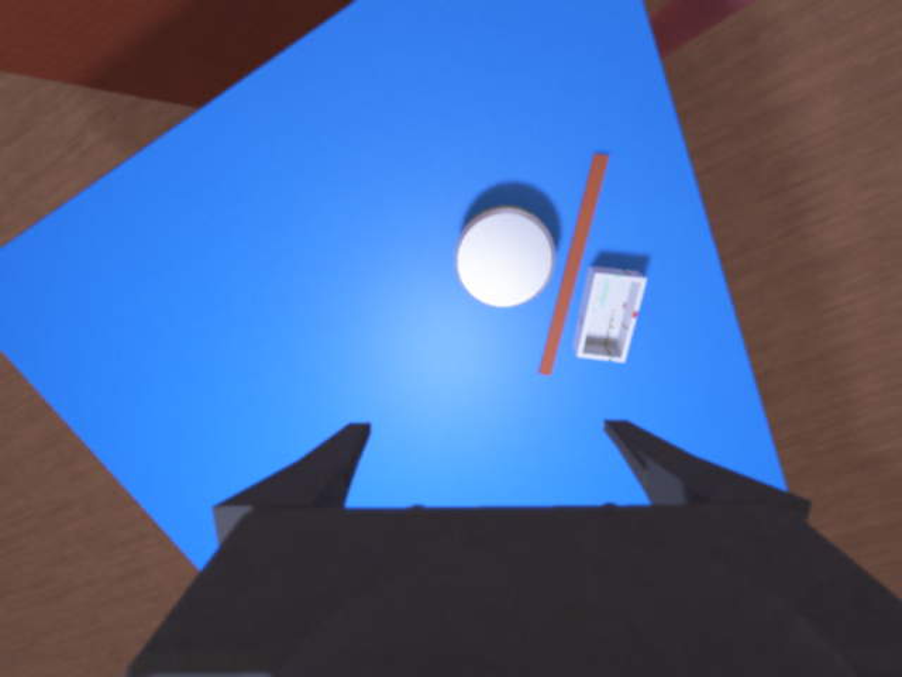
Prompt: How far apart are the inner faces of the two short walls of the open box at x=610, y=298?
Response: 71 mm.

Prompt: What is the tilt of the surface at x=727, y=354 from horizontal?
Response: 0°.

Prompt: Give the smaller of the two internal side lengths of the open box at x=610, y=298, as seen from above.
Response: 35 mm.

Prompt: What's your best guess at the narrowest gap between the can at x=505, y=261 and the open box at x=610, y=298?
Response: 35 mm.

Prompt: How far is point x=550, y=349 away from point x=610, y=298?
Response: 73 mm.

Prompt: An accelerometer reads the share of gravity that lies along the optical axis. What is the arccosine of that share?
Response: 23°.

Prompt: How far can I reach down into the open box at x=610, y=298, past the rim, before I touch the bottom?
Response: 24 mm.

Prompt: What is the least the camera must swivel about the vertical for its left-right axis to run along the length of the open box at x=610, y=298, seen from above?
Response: 85°.

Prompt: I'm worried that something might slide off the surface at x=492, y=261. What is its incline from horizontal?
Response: 0°.

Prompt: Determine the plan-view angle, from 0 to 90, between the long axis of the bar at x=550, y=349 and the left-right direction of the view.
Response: 82°.

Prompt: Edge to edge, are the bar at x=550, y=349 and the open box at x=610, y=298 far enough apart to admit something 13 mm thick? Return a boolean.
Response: False

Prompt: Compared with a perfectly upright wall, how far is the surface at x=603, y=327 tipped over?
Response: 90°.

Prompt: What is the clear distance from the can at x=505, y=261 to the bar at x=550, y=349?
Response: 14 mm.

